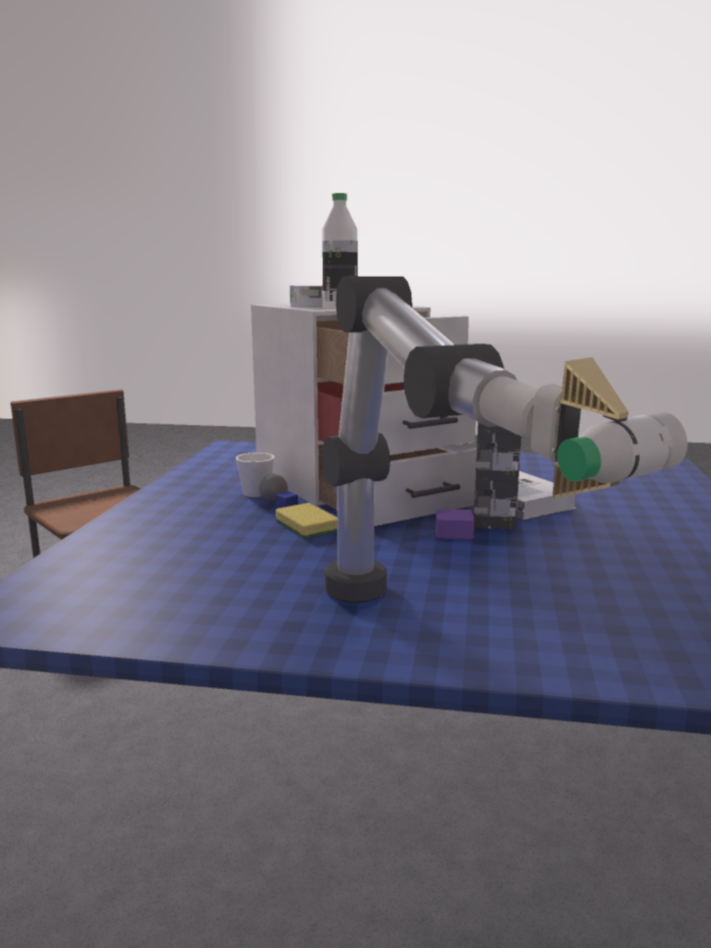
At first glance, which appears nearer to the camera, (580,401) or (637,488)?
(580,401)

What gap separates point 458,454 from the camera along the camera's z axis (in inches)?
54.47

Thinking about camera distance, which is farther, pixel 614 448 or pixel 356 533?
pixel 356 533

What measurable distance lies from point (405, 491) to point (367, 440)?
1.202 ft

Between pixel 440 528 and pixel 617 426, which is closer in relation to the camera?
pixel 617 426

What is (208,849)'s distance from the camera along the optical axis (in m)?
1.76

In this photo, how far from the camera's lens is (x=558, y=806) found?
1.90 metres

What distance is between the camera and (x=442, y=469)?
4.504ft

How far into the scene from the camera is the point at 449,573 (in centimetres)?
114.1

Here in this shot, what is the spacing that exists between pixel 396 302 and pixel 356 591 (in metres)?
0.41

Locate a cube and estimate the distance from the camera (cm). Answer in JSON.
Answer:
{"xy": [286, 500], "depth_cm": 141.2}

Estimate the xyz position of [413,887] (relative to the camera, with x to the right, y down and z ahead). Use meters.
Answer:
(0.127, 0.910, 1.650)

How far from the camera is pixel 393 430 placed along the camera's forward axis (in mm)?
1313

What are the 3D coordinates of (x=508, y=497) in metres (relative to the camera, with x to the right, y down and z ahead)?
(0.268, 0.041, 1.313)

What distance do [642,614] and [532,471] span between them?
2.360 ft

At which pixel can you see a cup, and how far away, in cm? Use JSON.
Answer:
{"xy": [254, 471], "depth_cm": 149.4}

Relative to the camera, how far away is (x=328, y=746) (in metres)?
2.13

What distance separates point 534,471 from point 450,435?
0.40 metres

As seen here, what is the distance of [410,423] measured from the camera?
4.223 feet
